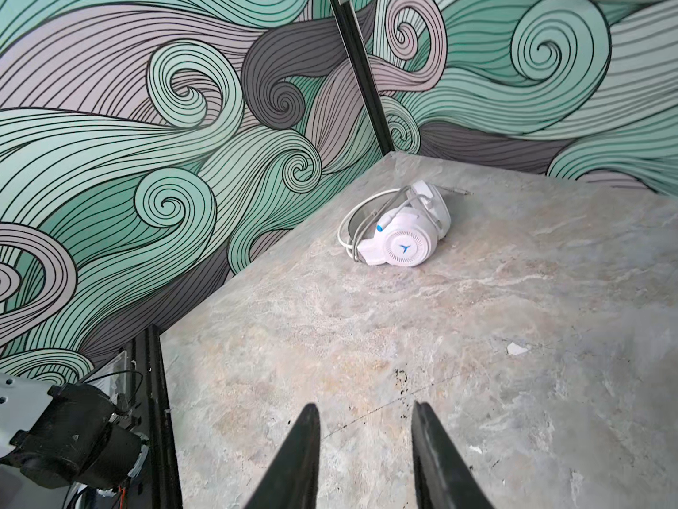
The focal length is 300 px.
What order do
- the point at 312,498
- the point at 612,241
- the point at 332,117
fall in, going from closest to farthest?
the point at 312,498 < the point at 612,241 < the point at 332,117

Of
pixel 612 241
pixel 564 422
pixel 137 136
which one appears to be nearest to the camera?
pixel 564 422

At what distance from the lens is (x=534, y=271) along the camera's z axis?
1.278 feet

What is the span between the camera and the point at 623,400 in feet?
0.854

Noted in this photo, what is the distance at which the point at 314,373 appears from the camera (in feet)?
1.436

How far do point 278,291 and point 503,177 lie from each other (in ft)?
1.602

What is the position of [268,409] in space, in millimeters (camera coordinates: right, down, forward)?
(-96, 200, 430)

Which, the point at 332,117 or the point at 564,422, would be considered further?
the point at 332,117

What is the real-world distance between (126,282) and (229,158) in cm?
32.8

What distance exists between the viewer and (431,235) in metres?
0.445

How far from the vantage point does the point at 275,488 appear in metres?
0.064

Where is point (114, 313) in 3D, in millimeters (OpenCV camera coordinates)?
(-474, 115, 684)

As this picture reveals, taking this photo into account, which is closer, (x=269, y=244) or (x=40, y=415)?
(x=40, y=415)

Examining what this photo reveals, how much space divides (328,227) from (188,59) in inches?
16.13

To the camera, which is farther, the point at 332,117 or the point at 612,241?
the point at 332,117

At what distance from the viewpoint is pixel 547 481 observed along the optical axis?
250 millimetres

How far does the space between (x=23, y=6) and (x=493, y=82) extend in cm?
75.3

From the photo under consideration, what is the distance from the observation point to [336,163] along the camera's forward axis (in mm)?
829

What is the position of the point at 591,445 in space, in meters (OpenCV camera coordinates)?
(0.226, 0.159, 0.251)

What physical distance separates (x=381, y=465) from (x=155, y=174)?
634mm

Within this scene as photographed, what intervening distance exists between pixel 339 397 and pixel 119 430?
1.009 ft

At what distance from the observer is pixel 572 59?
1.312 ft

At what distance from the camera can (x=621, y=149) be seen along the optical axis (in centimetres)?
41.0
